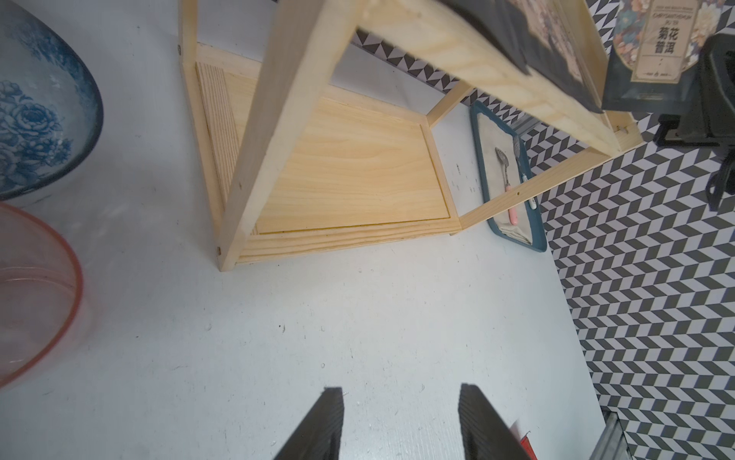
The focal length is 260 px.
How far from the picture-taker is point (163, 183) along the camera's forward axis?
19.8 cm

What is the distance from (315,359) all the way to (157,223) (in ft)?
0.522

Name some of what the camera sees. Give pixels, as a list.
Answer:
- clear pink bowl (32, 294)
- blue-and-white bowl (36, 119)

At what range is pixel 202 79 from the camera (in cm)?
21.6

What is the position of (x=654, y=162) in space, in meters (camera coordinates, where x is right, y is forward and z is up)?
(0.560, 0.544, 0.169)

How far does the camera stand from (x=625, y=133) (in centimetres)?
23.4

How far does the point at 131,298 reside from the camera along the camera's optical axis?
17.1 cm

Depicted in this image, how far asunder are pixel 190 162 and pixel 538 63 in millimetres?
252

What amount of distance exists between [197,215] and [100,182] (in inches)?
2.22

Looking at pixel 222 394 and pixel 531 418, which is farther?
pixel 531 418

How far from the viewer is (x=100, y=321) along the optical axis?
6.29 inches

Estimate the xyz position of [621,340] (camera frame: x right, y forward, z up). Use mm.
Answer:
(533, 590, -200)

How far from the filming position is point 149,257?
0.182 m

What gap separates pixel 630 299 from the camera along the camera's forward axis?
0.579 metres

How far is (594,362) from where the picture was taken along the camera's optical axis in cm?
63.1

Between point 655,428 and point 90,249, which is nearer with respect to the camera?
point 90,249

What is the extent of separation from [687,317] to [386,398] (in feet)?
2.137

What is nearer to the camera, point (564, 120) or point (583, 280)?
point (564, 120)
